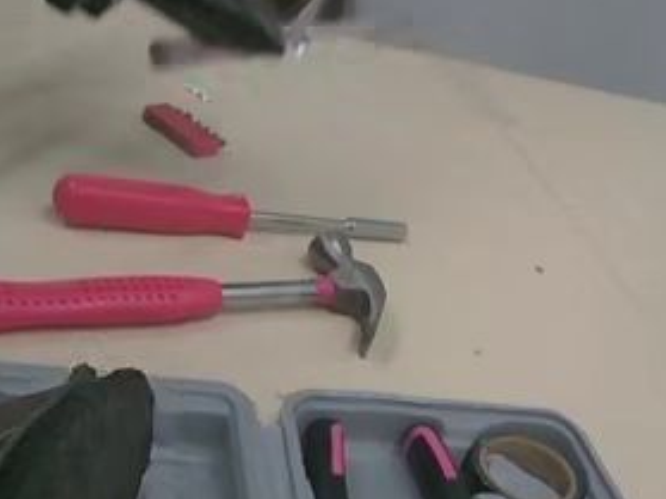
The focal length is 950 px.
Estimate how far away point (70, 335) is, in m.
0.361
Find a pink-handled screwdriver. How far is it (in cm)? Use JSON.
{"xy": [91, 199], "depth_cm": 41.8}
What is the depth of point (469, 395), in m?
0.405
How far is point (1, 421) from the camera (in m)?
0.076
